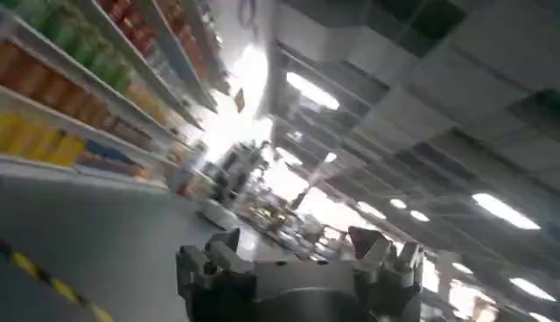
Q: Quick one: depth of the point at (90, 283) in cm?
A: 119 centimeters
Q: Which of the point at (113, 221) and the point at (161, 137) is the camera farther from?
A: The point at (161, 137)
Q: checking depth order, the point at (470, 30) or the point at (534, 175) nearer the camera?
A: The point at (470, 30)
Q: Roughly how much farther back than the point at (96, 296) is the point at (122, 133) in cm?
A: 150 centimeters
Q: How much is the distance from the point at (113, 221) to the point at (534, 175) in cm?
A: 608 centimeters
